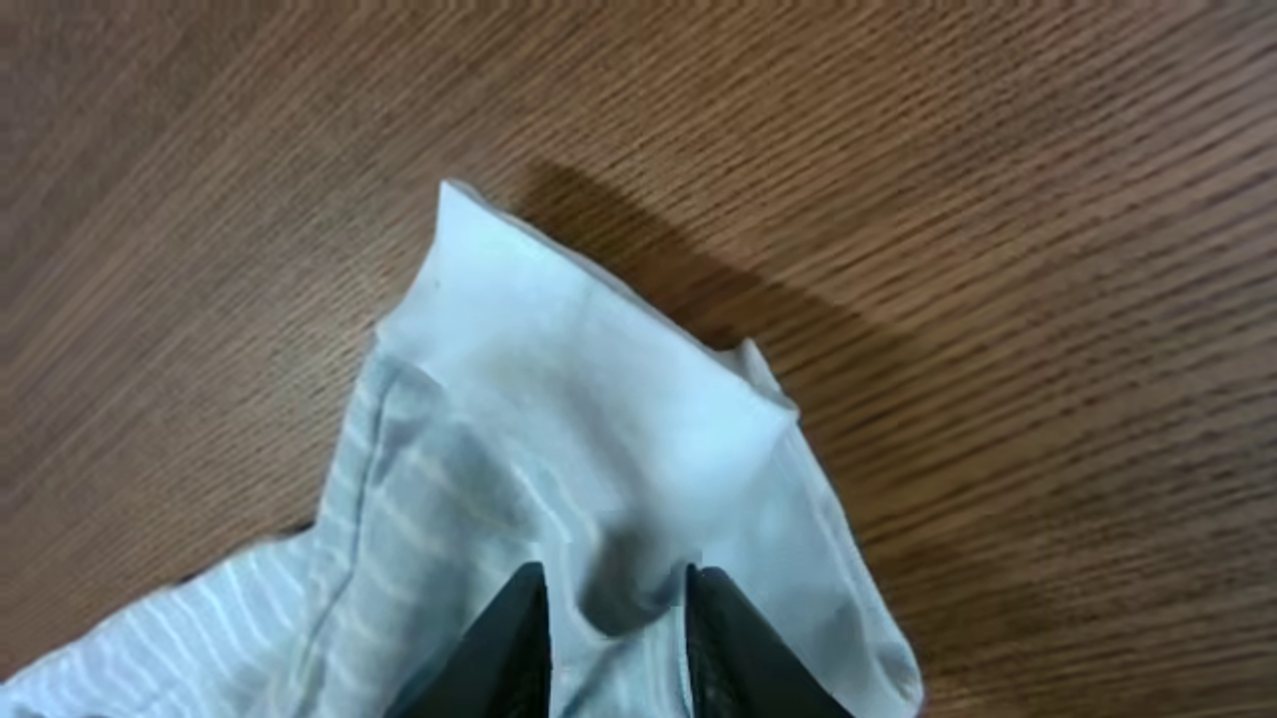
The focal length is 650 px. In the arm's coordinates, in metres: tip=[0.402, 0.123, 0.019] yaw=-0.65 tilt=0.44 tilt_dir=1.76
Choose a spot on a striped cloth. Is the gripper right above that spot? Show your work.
Striped cloth: pixel (565, 441)
Spot straight below the gripper: (680, 526)
Offset right in the picture ≈ -0.023 m
Offset up in the picture ≈ 0.014 m
Picture right, in the arm's axes = (cos(yaw), sin(yaw)) = (cos(-0.65), sin(-0.65)) = (0.796, -0.605)
Picture up, in the arm's axes = (-sin(yaw), cos(yaw)) = (0.605, 0.796)
Move = offset right × picture right + offset up × picture up = -0.023 × (0.796, -0.605) + 0.014 × (0.605, 0.796) = (-0.010, 0.025) m
New position = tip + move = (0.402, 0.123) + (-0.010, 0.025) = (0.392, 0.148) m
Distance to move = √((-0.010)² + 0.025²) = 0.027 m
Lined up (within 0.02 m)? 0.027 ≥ 0.02, so no
